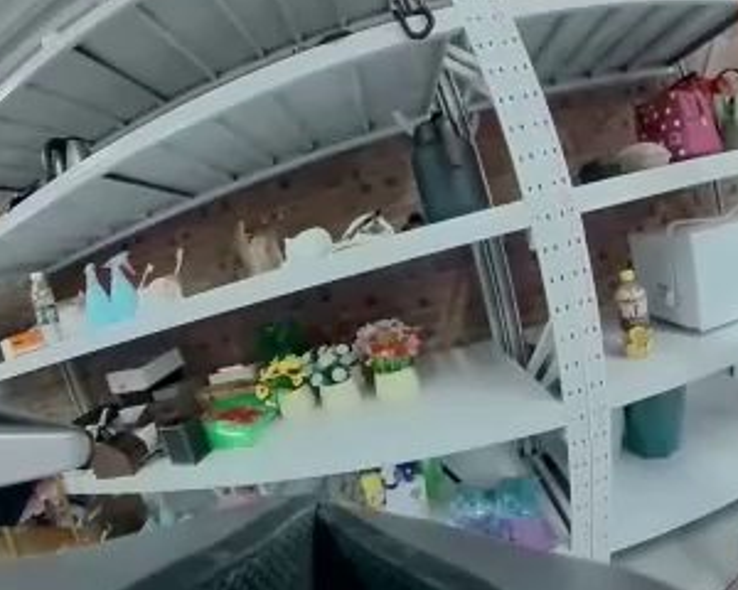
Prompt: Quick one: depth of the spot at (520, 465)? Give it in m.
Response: 1.203 meters

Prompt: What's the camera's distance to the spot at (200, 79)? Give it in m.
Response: 1.260 meters

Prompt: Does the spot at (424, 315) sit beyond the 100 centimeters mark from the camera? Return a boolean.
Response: true

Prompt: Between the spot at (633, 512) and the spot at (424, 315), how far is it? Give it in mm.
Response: 927 millimeters

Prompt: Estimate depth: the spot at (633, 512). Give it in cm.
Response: 82.5 centimeters

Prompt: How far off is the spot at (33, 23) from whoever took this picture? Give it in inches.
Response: 42.5 inches

